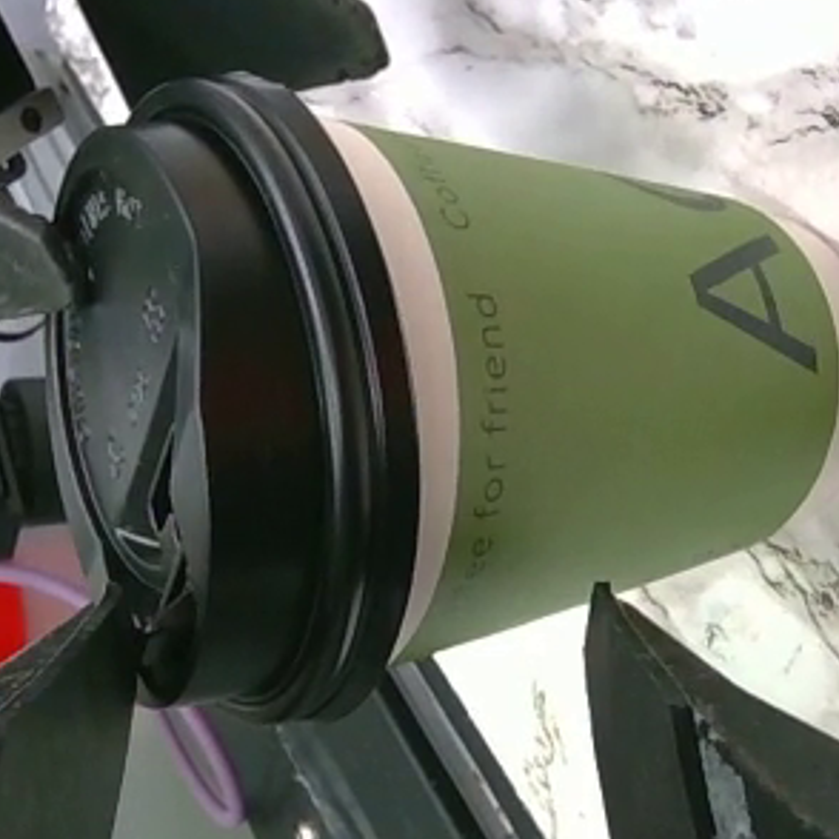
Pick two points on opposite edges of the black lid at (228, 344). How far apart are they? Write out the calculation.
Actual span ≈ 7.8 cm
Edges: (210, 84), (255, 714)
Span in pixels = sqrt((255 - 210)^2 + (714 - 84)^2) = 632 px
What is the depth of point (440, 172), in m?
0.143
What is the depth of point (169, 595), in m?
0.141
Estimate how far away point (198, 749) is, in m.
0.489
